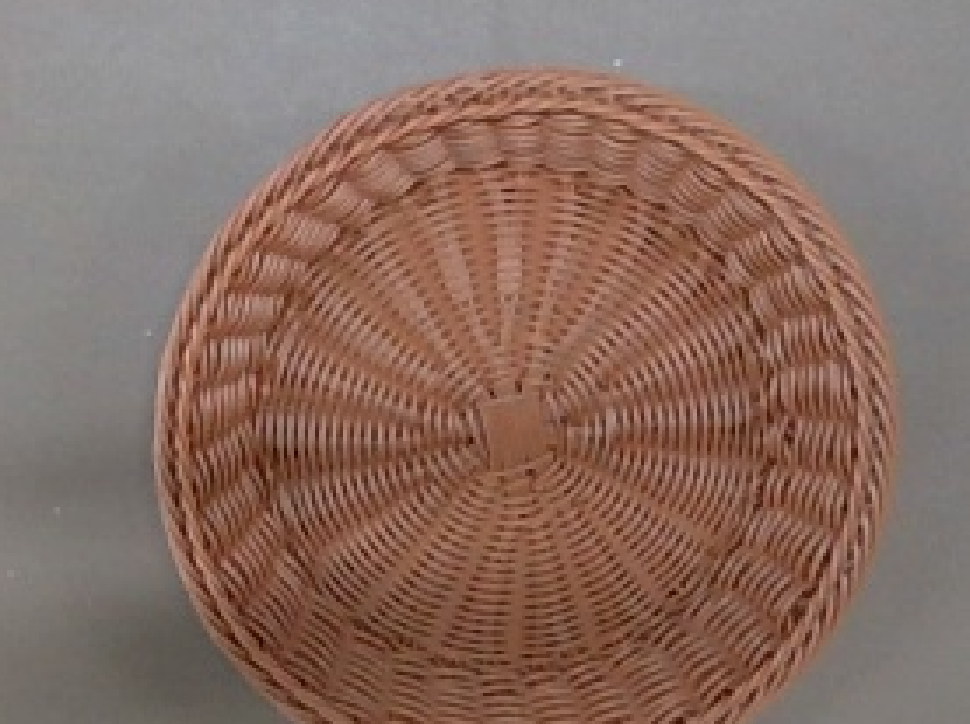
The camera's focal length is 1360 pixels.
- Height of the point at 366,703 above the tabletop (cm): 3.9
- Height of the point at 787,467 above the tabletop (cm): 2.6
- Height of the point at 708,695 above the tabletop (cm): 4.4
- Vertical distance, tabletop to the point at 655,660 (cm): 2.3
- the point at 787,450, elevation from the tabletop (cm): 2.5
